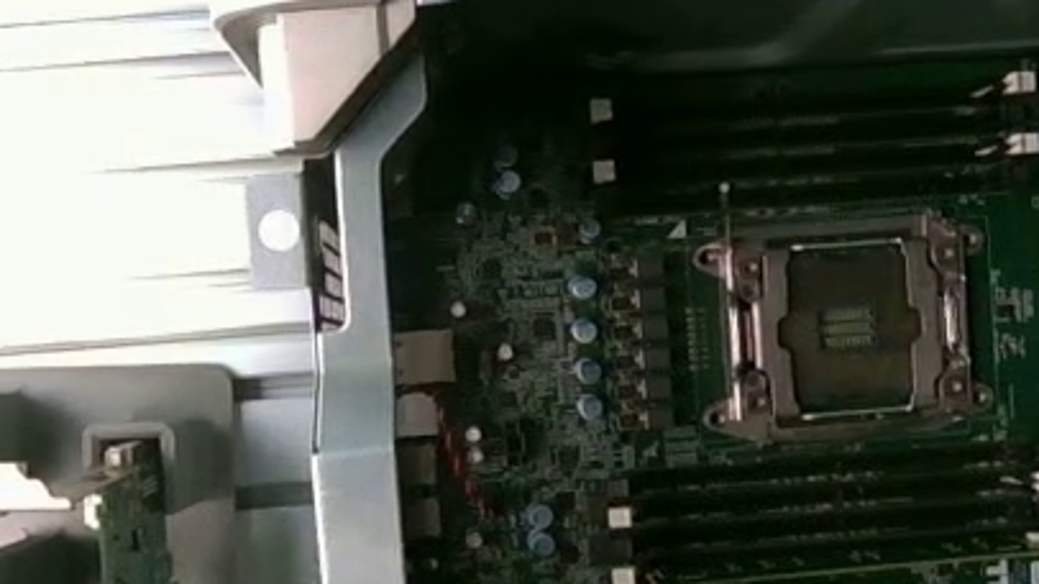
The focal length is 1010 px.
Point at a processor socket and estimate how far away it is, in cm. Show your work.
Pixel: (843, 313)
Opposite edges: (728, 336), (965, 321)
Apparent span = √((965 − 728)² + (336 − 321)²) = 237 px
Real span ≈ 8.4 cm
Distance = focal length × real span ÷ apparent span = 1010 × 8.4 ÷ 237 = 35.8 cm
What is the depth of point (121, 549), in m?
0.295
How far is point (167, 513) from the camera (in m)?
0.335
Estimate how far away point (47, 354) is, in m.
0.369
